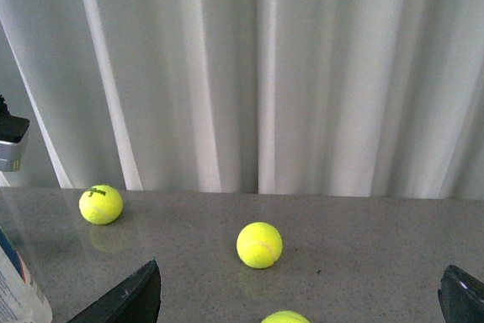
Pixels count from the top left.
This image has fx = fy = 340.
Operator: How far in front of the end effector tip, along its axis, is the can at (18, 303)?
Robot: 15.5 cm
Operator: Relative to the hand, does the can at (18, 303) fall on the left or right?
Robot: left
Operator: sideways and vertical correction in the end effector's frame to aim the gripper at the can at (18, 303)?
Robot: 25.4 cm to the left / 18.5 cm down
